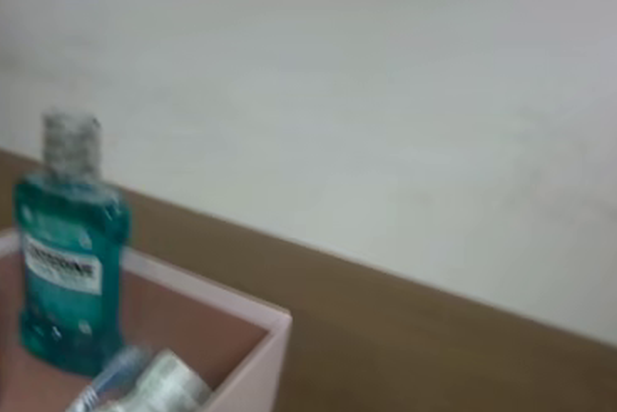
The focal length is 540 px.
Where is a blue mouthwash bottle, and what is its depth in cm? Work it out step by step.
Position in the image: (72, 213)
Endpoints: (22, 243), (124, 243)
Span in the image = 124 − 22 = 102 px
True span ≈ 6.6 cm
Depth = focal length × true span / span in the image = 540 × 6.6 / 102 = 34.9 cm
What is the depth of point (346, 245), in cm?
64.5
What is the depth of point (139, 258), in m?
0.363
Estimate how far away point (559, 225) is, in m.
0.554
